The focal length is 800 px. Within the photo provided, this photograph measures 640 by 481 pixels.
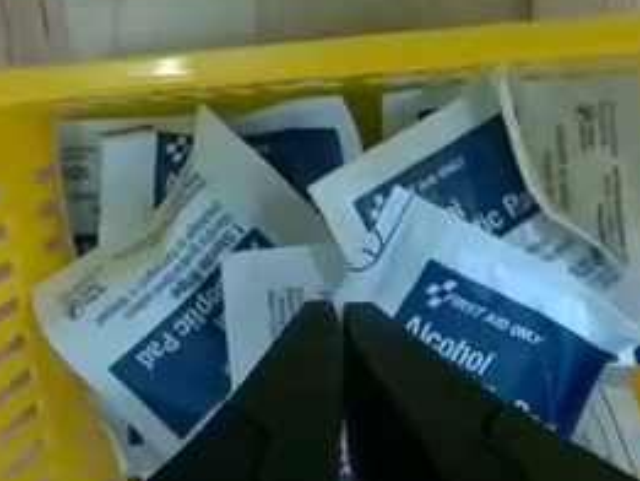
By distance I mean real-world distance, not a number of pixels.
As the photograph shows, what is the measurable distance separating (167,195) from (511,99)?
2.50 inches

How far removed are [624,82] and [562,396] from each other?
0.186 ft

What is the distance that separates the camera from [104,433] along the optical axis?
16.6 cm

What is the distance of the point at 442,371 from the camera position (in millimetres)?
87

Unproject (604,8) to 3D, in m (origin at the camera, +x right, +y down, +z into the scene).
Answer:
(0.054, -0.045, 0.154)

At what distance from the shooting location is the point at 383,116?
0.465 feet

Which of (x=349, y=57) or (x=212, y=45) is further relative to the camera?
(x=212, y=45)

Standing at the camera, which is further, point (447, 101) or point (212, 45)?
point (212, 45)

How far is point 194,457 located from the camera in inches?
2.62

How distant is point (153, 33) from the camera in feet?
0.53

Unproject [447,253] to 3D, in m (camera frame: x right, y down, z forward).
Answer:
(0.021, 0.002, 0.132)

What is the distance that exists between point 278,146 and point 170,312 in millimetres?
36

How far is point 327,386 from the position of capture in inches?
3.21

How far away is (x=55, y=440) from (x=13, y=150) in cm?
5.7

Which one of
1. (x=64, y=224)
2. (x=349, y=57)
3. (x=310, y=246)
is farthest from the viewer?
(x=64, y=224)

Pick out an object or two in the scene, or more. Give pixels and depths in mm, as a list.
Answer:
- alcohol pad sachets (484, 303): 133 mm

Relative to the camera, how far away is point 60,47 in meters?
0.16

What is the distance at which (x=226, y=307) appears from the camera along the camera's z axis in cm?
13.0
